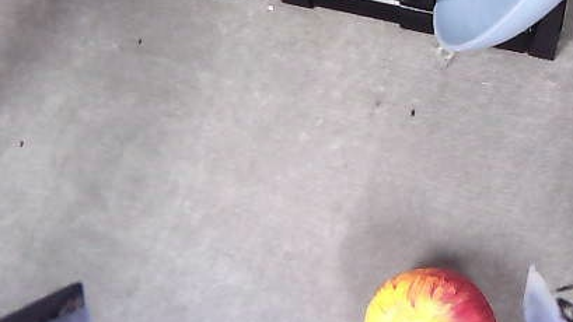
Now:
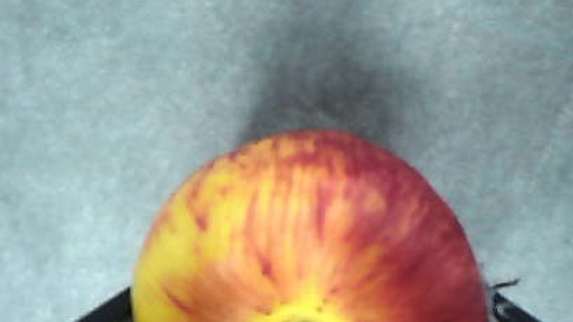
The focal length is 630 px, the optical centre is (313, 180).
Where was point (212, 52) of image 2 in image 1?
[409, 234]
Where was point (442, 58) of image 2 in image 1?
[508, 251]
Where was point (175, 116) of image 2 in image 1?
[389, 258]
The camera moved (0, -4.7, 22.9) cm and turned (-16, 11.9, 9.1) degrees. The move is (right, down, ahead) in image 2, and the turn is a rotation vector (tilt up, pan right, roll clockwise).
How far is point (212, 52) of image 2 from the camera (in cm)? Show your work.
In image 1: (409, 234)
Lens distortion: small
Corrected for the turn = (409, 234) rotated by (16, -11.9, -9.1) degrees = (271, 51)
Disparity in x = 271 - 212 = 59 px
Pixels from centre = 271 - 313 = -42 px
Depth = (focal length * move right - pixels from centre * move ahead) / disparity = (630 * 0 - (-42) * 22.9) / 59 = (0 - (-961.8)) / 59 = 961.8 / 59 = 16.3 cm
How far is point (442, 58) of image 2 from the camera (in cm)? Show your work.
In image 1: (508, 251)
Lens distortion: small
Corrected for the turn = (508, 251) rotated by (16, -11.9, -9.1) degrees = (367, 54)
Disparity in x = 367 - 442 = -75 px
Pixels from centre = 367 - 313 = 54 px
Depth = (focal length * move right - pixels from centre * move ahead) / disparity = (630 * 0 - 54 * 22.9) / (-75) = (0 - 1236.6) / (-75) = -1236.6 / (-75) = 16.5 cm
